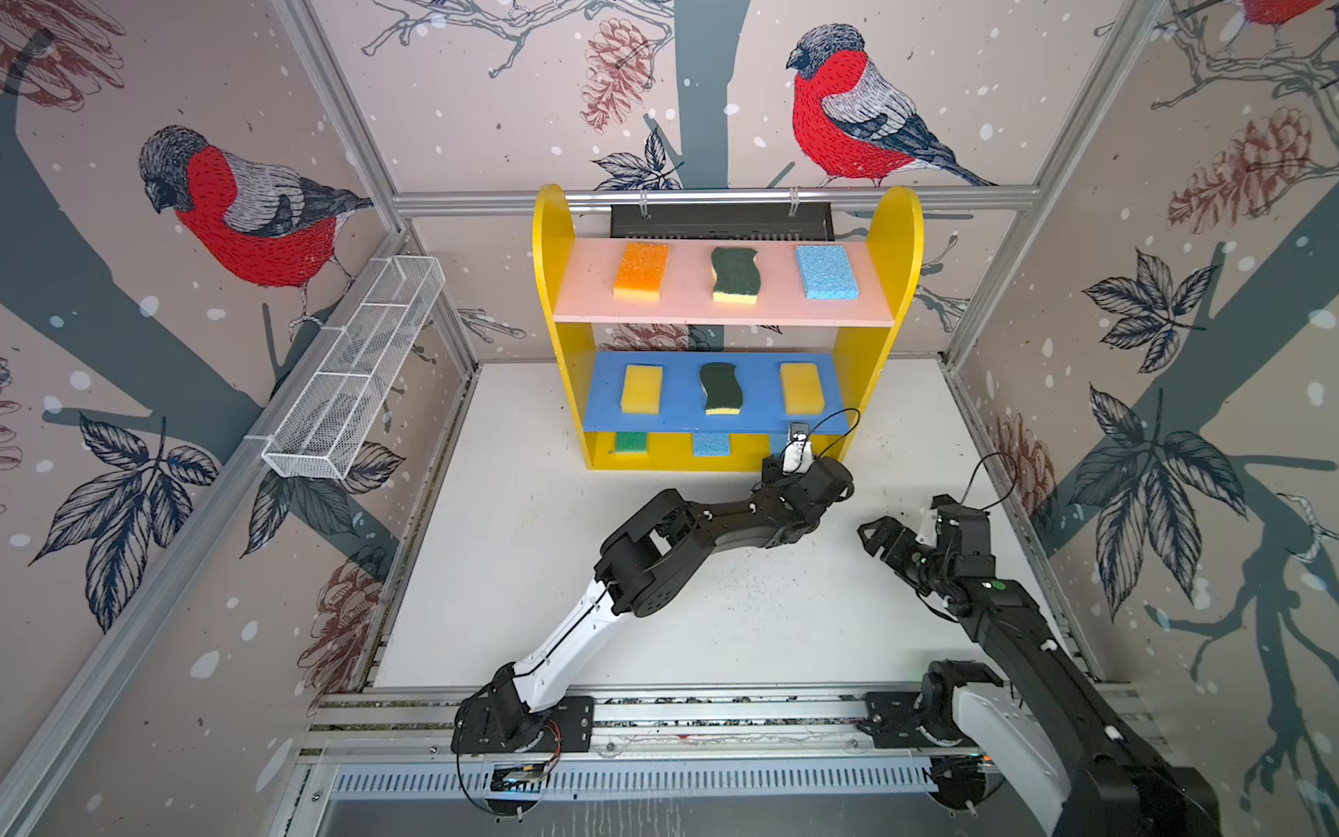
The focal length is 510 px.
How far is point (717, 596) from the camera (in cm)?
87.2
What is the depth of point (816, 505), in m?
0.766
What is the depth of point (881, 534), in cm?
78.4
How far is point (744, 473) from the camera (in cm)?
103.6
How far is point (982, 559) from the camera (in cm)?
65.3
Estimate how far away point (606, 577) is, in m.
0.610
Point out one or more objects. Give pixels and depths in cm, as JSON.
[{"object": "yellow sponge front", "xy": [804, 395], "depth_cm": 94.3}, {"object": "yellow sponge", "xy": [641, 395], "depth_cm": 94.5}, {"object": "green topped yellow sponge", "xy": [628, 442], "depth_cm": 105.1}]
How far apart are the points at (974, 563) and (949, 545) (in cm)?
3.5
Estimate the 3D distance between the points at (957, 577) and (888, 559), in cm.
11.9
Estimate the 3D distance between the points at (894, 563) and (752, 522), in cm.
25.1
